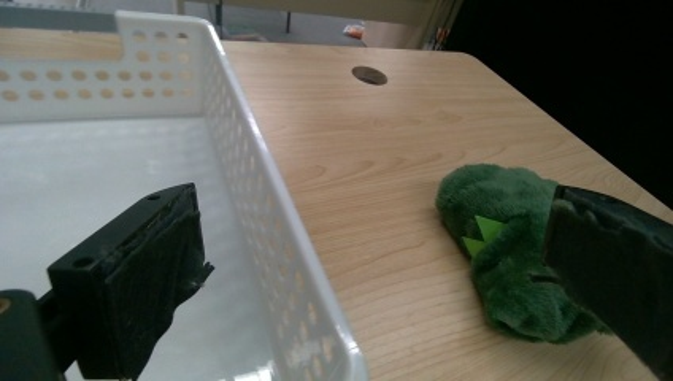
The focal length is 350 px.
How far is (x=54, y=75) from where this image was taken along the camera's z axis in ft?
0.822

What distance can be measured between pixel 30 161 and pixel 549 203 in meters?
0.360

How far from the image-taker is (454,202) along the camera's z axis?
26.4 cm

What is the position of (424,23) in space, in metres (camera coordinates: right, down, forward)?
(0.442, -0.844, 1.725)

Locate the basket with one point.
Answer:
[270, 197]

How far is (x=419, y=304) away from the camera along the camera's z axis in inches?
9.04

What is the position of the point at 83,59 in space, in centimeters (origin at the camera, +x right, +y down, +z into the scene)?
(-18.9, -9.8, 25.4)

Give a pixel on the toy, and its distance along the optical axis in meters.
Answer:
[500,230], 0.236 meters

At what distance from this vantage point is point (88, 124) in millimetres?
275

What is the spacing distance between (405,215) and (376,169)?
2.22 inches

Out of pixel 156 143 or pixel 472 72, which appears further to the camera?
pixel 472 72

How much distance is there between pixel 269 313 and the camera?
0.191m

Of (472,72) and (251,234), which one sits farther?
(472,72)

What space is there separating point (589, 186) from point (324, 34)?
2135mm

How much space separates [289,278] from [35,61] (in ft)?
0.812

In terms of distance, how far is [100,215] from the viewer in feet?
0.723

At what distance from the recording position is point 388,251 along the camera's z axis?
0.255 m

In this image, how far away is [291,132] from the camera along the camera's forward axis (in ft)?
1.085

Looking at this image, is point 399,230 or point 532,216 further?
point 399,230
